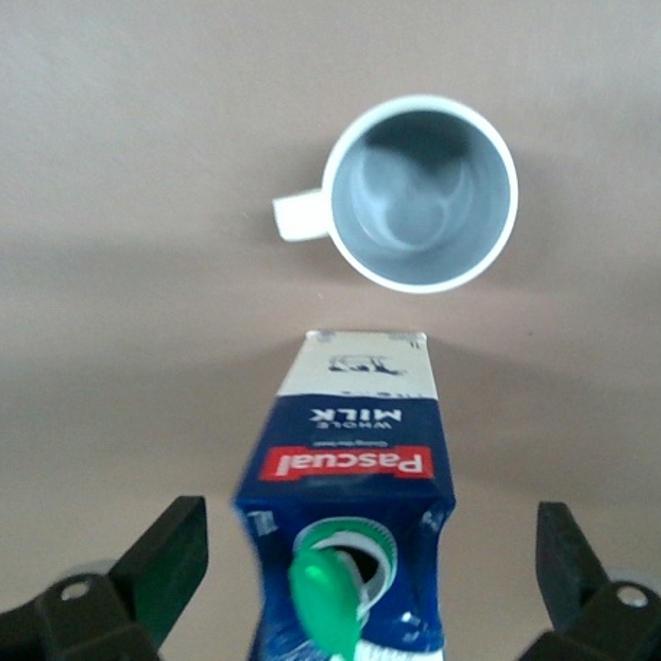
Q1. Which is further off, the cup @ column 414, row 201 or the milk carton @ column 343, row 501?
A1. The cup.

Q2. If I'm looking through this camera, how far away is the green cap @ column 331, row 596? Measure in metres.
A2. 0.155m.

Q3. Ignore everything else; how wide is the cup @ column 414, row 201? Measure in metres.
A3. 0.080m.

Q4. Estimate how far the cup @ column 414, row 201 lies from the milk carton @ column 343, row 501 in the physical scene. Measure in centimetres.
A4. 20.2cm.

